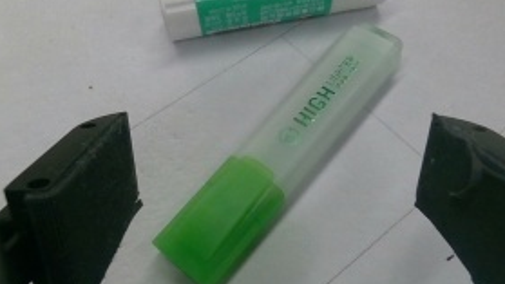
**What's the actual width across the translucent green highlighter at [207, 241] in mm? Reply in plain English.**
Something like 24 mm.

